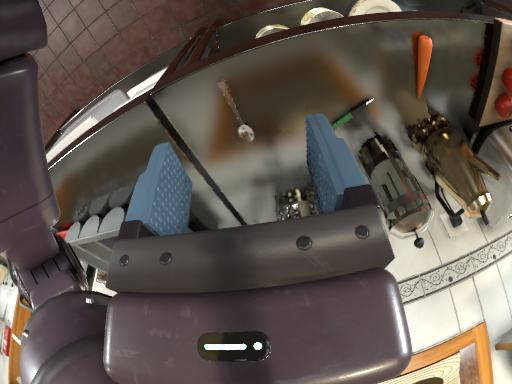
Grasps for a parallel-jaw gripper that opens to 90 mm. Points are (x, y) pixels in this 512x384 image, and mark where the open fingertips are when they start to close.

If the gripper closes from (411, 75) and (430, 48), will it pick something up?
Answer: No

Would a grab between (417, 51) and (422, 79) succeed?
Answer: No

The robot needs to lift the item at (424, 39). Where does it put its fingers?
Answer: [[407, 61], [434, 62]]

